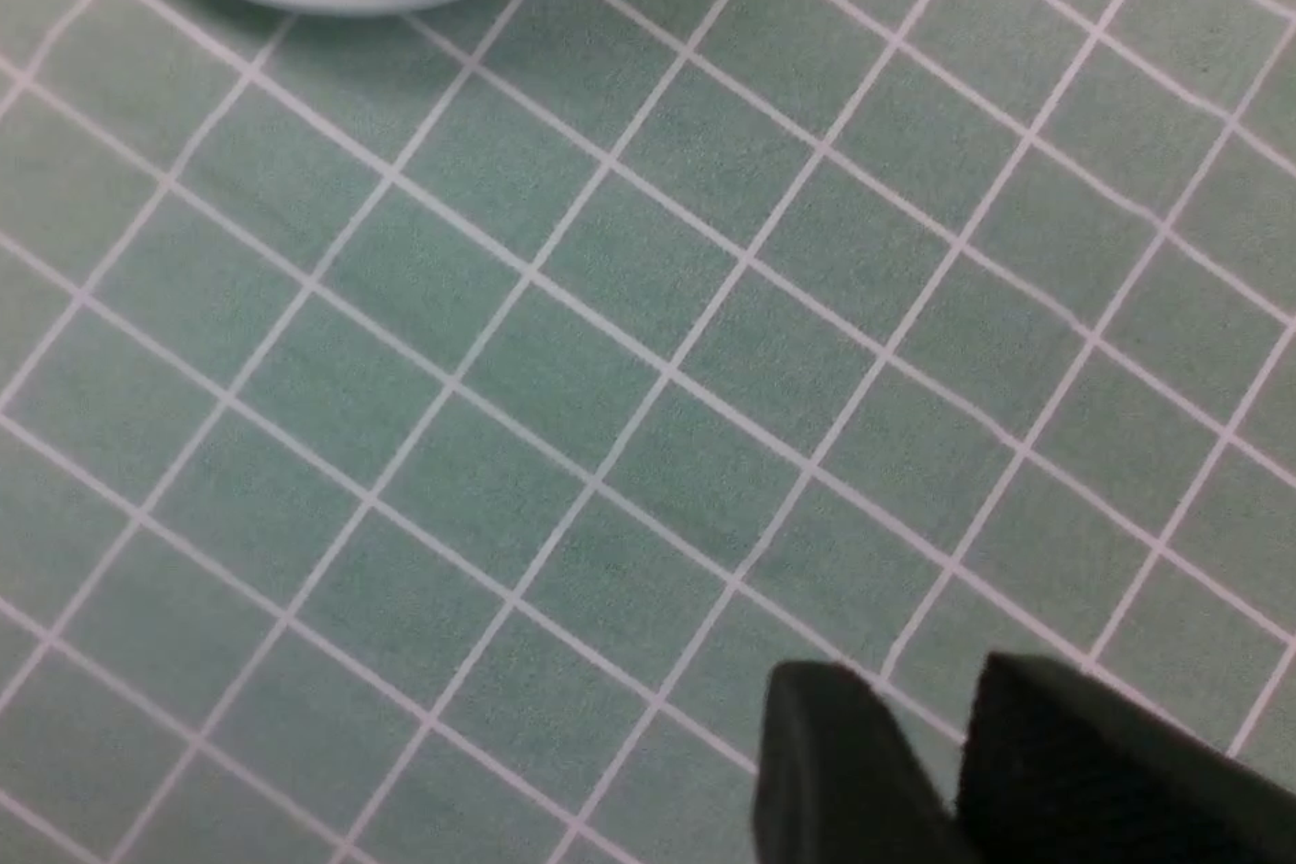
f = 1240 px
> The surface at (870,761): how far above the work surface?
25.0 centimetres
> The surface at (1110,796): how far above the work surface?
24.8 centimetres
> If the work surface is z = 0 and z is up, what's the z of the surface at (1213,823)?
26.0 centimetres
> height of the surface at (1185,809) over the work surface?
25.7 centimetres
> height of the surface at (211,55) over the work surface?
0.0 centimetres
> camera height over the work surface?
34.5 centimetres
